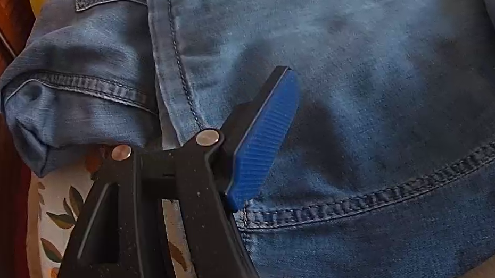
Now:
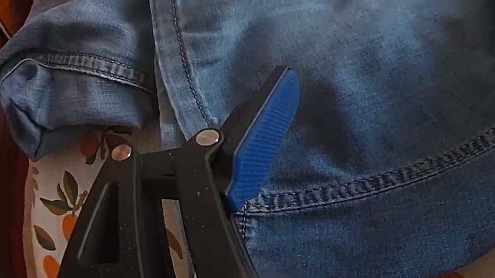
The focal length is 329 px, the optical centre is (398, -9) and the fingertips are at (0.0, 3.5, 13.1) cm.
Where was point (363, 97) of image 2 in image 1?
[357, 118]
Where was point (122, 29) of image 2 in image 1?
[123, 52]
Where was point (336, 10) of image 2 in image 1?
[330, 32]
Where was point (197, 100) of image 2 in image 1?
[198, 121]
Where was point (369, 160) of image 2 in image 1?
[363, 179]
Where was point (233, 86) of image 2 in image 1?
[232, 107]
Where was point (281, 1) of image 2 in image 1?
[277, 23]
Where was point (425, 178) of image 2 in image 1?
[417, 196]
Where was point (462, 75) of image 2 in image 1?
[455, 94]
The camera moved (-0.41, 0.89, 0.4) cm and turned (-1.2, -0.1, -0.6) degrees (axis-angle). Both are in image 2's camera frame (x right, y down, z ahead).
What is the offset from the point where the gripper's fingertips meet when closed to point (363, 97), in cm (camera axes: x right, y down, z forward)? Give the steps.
Match in image 1: (357, 118)
Lens distortion: too large to triangulate
Estimated depth ≈ 14.5 cm
Right of the camera ≈ -1.6 cm
Down from the camera ≈ 4.9 cm
Offset = (right, down, depth) - fingertips = (-1.6, 4.9, 14.5) - (0.0, 3.5, 13.1) = (-1.6, 1.4, 1.4) cm
Between the fingers? maybe
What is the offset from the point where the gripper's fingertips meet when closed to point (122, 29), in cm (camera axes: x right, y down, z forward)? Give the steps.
Match in image 1: (123, 52)
Lens distortion: too large to triangulate
Estimated depth ≈ 12.8 cm
Right of the camera ≈ -14.7 cm
Down from the camera ≈ 2.0 cm
Offset = (right, down, depth) - fingertips = (-14.7, 2.0, 12.8) - (0.0, 3.5, 13.1) = (-14.7, -1.5, -0.3) cm
Between the fingers? no
